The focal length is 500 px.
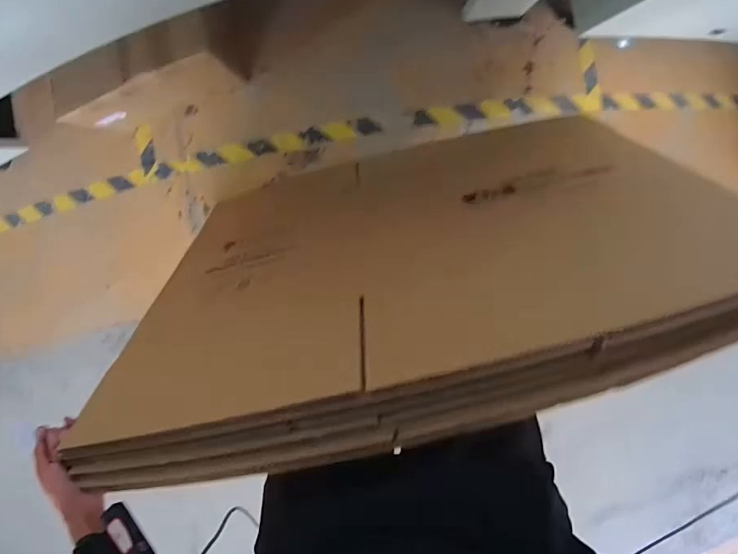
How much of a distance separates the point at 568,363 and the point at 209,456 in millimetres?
362

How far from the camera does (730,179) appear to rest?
1007mm

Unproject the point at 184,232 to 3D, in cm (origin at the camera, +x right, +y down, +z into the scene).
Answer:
(-49.0, -12.1, 125.9)

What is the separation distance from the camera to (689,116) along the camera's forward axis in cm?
116.1

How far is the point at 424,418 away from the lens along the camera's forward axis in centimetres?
44.6

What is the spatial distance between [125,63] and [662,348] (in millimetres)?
964

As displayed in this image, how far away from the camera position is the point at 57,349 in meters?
1.304

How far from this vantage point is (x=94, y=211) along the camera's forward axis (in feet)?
4.023

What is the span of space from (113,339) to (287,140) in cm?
75.4

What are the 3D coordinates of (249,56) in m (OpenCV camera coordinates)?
(-0.308, -0.569, 1.165)

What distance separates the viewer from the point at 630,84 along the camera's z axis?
1298mm

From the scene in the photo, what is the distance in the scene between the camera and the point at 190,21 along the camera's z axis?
81.4cm

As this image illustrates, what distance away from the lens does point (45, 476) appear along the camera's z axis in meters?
0.461

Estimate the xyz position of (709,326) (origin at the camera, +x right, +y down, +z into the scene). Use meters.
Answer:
(0.349, 0.046, 0.422)

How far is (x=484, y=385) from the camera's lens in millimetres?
442
